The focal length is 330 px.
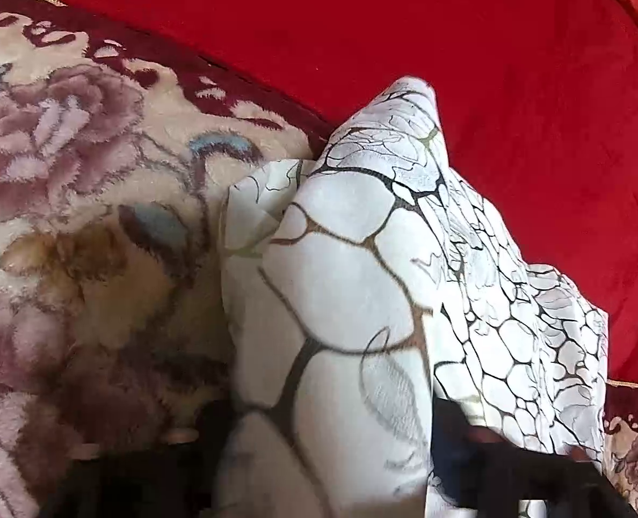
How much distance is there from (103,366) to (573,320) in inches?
12.79

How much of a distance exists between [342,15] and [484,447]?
341mm

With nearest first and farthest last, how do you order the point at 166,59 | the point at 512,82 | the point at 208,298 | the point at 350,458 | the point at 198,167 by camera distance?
the point at 350,458
the point at 208,298
the point at 198,167
the point at 166,59
the point at 512,82

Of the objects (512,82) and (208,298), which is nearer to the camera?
(208,298)

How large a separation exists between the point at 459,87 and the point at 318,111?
15.2 centimetres

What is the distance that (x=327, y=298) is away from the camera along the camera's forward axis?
82 mm

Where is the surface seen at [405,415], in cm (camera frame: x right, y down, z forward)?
(2.1, 3.8, 7.2)

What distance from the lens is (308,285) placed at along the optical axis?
0.276ft

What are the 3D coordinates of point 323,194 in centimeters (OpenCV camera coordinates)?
(0.1, -2.0, 9.9)

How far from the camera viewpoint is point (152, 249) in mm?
125

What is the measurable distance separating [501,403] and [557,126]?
35.7cm

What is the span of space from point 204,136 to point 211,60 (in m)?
0.125

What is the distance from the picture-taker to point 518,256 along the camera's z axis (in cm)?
23.1

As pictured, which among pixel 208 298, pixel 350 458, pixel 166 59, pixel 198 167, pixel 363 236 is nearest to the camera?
pixel 350 458

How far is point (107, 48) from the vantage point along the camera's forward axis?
18.5 centimetres

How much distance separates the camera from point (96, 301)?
0.106 m

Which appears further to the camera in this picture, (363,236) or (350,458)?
(363,236)

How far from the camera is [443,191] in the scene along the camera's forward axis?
120 millimetres

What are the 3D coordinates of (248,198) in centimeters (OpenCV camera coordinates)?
(-2.7, -2.4, 12.7)

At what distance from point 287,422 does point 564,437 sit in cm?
21.8

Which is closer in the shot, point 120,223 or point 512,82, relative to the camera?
point 120,223

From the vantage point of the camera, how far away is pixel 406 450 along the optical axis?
0.222 ft

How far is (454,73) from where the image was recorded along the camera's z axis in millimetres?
284
